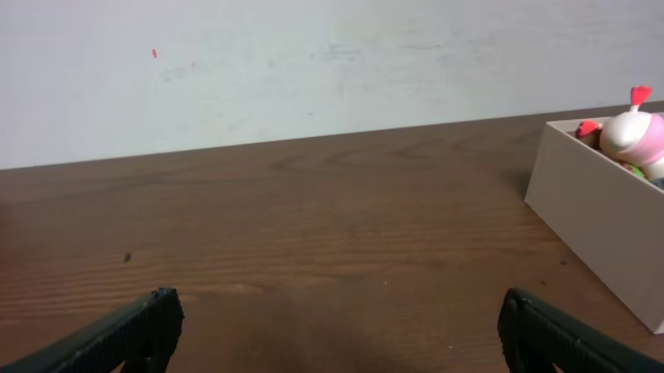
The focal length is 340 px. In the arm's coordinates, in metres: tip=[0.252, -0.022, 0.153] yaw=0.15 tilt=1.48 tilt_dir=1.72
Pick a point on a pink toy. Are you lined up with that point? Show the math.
Pink toy: at (633, 133)
Spot straight below the gripper: below the picture
Error right in the picture ~ 0.283 m
Error up in the picture ~ 0.234 m
Picture right, in the arm's axes = (cos(yaw), sin(yaw)) = (cos(0.15), sin(0.15)) = (0.989, 0.149)
Picture up, in the arm's axes = (-sin(yaw), cos(yaw)) = (-0.149, 0.989)
Move = error right * picture right + error up * picture up = 0.283 * (0.989, 0.149) + 0.234 * (-0.149, 0.989) = (0.245, 0.274) m
Target = tip + move = (0.252, -0.022) + (0.245, 0.274) = (0.497, 0.252) m
Distance to move = sqrt(0.245**2 + 0.274**2) = 0.368 m
Lined up (within 0.02 m)? 0.368 >= 0.02, so no
